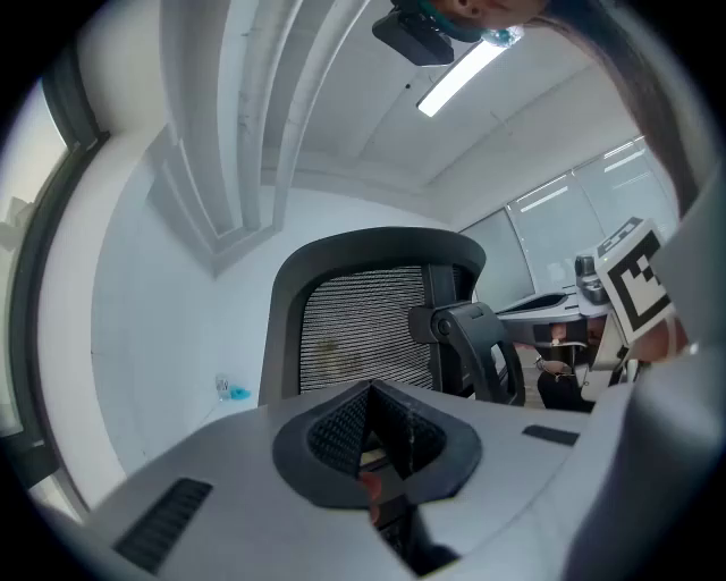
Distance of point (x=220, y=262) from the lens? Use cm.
97.5 cm
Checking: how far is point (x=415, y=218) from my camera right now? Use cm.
205.2 cm
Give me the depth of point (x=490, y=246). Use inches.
79.3 in
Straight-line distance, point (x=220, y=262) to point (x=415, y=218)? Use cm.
210.4 cm
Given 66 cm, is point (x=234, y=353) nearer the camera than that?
No
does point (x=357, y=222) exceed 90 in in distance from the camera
No
